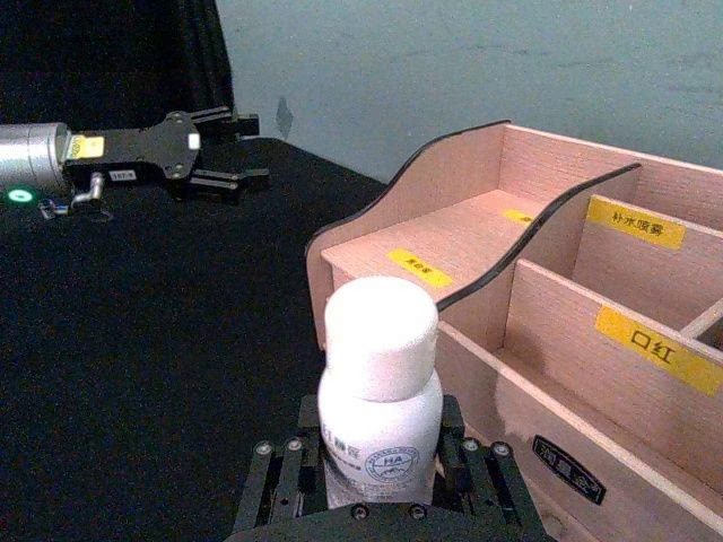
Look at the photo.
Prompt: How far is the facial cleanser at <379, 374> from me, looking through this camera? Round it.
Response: 12 centimetres.

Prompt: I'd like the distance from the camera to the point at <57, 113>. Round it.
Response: 78 centimetres.

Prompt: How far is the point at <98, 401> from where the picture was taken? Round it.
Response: 30 centimetres.

